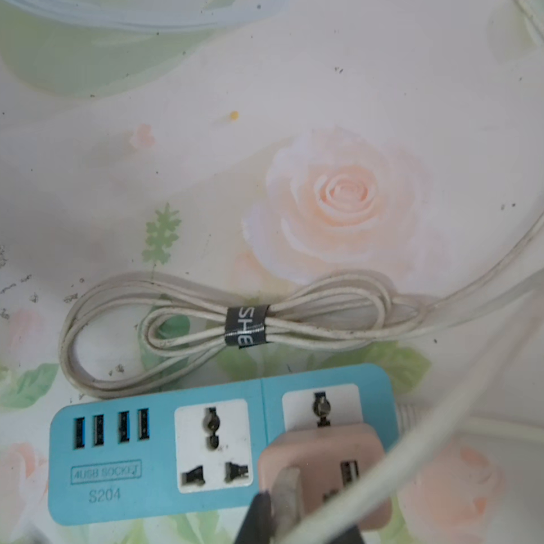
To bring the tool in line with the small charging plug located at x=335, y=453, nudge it right.
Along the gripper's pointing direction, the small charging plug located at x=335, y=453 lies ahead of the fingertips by two centimetres.
